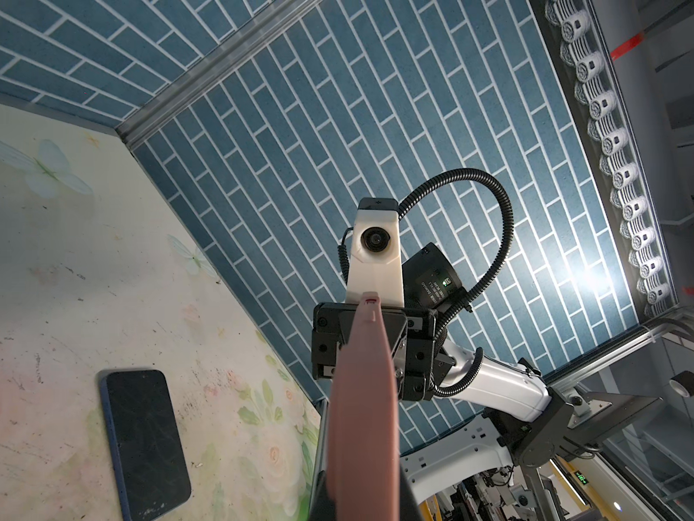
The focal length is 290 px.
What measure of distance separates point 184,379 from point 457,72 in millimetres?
732

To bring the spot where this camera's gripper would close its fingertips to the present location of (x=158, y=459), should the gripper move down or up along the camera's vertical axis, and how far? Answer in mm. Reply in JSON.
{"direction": "down", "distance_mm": 144}

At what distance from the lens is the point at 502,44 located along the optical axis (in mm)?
621

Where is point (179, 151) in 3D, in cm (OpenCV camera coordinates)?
(-36.7, -22.0, 68.1)

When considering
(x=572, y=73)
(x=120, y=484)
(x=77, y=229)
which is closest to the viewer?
(x=120, y=484)

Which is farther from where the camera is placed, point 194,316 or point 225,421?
point 194,316

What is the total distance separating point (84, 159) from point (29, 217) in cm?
17.3

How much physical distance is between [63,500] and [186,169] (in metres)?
0.596

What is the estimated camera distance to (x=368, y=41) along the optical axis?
631mm

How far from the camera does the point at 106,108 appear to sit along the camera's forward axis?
0.584 metres

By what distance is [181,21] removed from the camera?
20.47 inches

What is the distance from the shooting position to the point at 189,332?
47.6cm

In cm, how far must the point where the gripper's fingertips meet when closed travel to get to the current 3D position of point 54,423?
32.7

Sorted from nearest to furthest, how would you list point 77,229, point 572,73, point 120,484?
point 120,484 → point 77,229 → point 572,73

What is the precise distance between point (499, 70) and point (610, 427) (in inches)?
29.48

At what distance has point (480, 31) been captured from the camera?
2.031 feet

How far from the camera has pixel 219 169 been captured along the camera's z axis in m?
0.685

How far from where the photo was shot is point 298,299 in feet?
2.404

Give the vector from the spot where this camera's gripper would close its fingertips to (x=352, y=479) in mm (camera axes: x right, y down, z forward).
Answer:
(-3, -19, -36)

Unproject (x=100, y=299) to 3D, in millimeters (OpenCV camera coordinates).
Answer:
(-303, 46, 374)

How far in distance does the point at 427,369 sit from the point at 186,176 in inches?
27.44

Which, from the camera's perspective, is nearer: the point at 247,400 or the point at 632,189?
the point at 247,400

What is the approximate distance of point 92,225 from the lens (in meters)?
0.429

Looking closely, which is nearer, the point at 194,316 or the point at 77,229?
the point at 77,229

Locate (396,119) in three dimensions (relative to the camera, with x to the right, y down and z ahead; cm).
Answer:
(10.9, -28.3, 65.3)

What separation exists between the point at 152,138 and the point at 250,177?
0.217 m

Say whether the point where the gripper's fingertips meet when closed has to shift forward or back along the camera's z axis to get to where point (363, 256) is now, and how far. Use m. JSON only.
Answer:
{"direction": "forward", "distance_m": 0.107}
